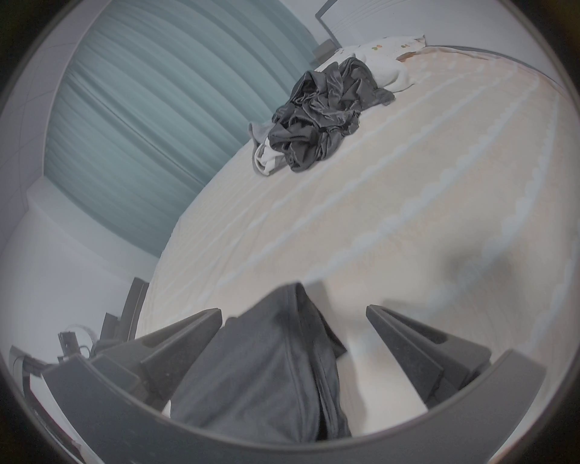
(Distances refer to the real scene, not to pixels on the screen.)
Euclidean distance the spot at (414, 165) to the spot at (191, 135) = 1.65 m
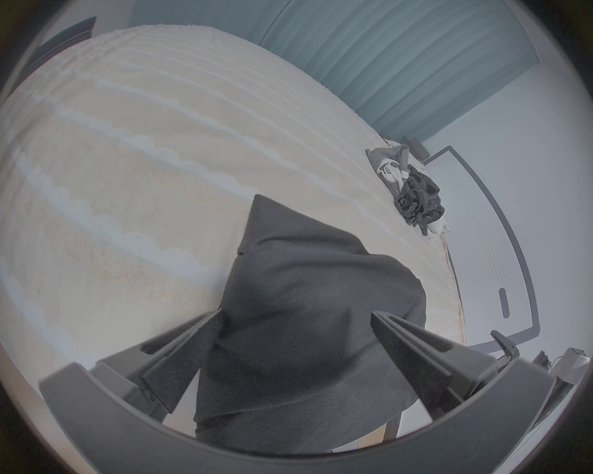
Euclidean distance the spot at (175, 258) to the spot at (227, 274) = 0.03 m
